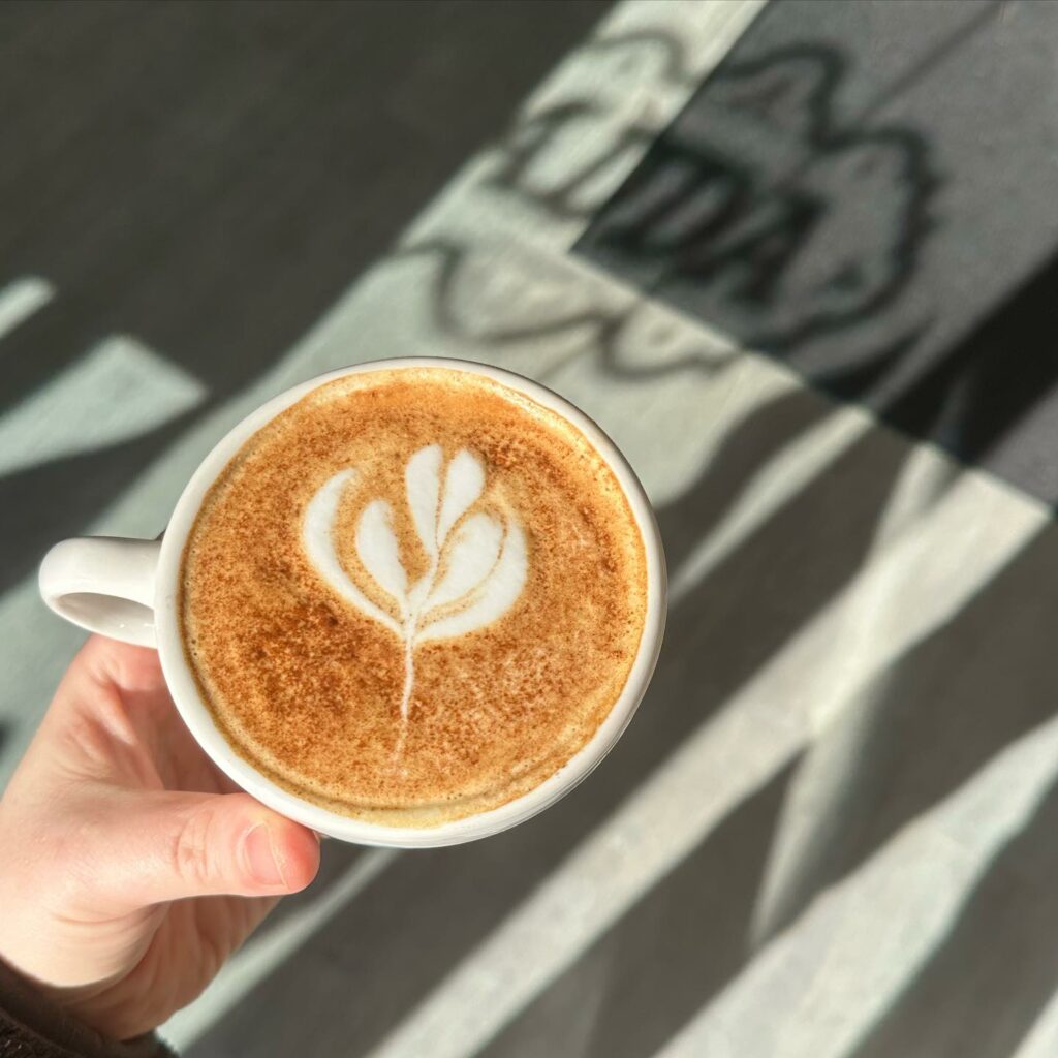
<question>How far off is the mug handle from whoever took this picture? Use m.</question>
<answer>0.308 m.</answer>
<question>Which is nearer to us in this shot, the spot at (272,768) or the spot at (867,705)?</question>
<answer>The spot at (272,768).</answer>
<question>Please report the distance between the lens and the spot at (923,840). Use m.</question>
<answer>0.443 m.</answer>
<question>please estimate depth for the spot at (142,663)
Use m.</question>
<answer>0.388 m.</answer>
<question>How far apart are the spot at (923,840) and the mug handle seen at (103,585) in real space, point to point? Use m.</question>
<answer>0.250 m.</answer>
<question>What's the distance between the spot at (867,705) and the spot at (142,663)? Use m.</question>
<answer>0.206 m.</answer>
